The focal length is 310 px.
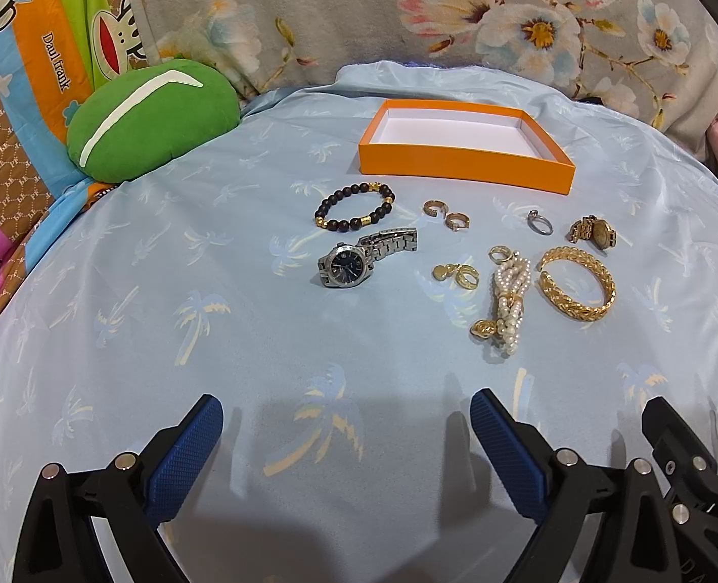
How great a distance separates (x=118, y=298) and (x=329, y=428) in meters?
0.20

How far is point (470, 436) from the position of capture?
4.41 inches

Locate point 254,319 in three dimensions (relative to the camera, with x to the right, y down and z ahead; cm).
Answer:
(-5.8, 1.5, 16.6)

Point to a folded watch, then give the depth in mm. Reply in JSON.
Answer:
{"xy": [593, 232], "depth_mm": 189}

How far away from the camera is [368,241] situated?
19.4cm

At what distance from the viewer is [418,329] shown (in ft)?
0.50

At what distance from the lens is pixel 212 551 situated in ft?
0.27

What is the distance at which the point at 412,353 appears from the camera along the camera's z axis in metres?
0.14

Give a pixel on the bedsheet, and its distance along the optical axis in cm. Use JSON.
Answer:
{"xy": [152, 330], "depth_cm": 16.6}

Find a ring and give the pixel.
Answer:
(540, 224)

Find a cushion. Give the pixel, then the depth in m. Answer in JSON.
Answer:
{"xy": [152, 120], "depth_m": 0.393}

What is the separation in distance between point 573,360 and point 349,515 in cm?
12.8

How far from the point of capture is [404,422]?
0.393 ft

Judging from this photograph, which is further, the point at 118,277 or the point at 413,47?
the point at 413,47

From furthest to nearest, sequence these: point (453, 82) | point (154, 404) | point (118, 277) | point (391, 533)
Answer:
point (453, 82), point (118, 277), point (154, 404), point (391, 533)

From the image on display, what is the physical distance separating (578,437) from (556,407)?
0.02 metres

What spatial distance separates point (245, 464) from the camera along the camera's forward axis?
0.11m

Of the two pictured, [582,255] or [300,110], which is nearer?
[582,255]

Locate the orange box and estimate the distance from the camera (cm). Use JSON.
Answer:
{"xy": [465, 165], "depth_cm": 25.0}

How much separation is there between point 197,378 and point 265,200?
176 mm

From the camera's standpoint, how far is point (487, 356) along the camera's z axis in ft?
0.45

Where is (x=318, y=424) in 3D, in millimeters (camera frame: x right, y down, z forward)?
(-17, 56, 122)
